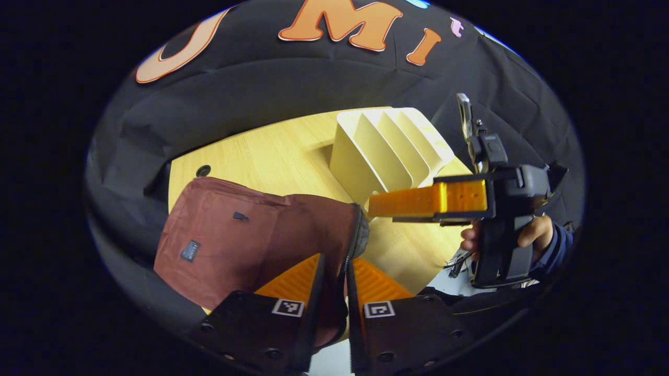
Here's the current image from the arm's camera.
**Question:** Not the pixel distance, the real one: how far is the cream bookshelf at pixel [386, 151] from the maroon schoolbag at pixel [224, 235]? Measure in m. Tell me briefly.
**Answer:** approx 0.426 metres

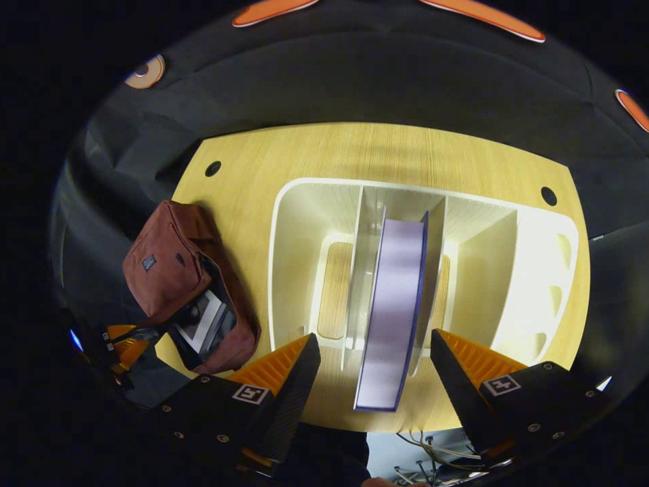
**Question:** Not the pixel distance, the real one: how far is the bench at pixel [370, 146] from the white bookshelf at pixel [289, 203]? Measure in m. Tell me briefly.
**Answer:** approx 0.301 metres

